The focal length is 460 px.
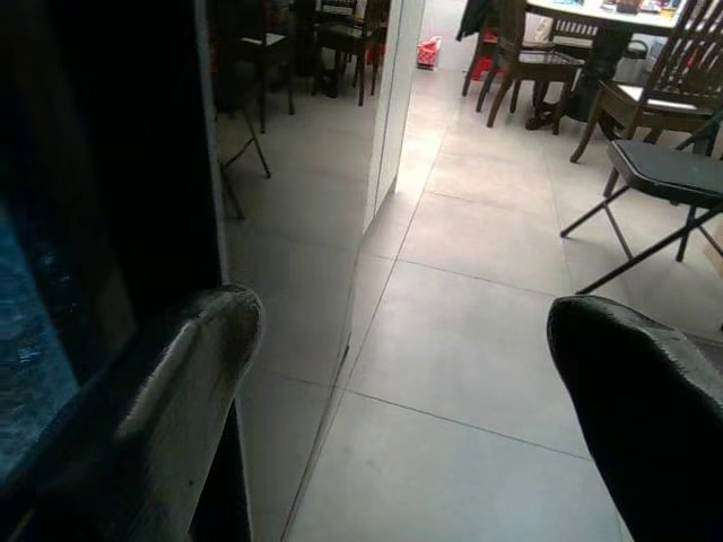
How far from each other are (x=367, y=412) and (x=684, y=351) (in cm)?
95.9

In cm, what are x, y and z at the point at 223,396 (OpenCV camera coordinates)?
(-2.6, 2.5, 8.6)

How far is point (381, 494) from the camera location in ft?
2.813

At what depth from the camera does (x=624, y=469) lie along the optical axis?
0.254 feet

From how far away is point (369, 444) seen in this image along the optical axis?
926 millimetres

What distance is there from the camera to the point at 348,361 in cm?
107.5

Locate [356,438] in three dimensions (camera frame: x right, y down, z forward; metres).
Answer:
(-0.012, 0.353, 0.931)

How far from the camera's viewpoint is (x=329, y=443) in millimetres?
916

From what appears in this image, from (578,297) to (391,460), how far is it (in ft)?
2.940

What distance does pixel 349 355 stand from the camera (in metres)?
1.094

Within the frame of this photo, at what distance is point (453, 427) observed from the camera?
0.980m

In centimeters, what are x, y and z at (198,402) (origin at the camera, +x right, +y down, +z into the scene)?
(-2.6, 2.2, 7.2)

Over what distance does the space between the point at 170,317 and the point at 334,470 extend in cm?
89.0

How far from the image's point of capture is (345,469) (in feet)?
2.897

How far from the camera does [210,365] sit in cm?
7.7
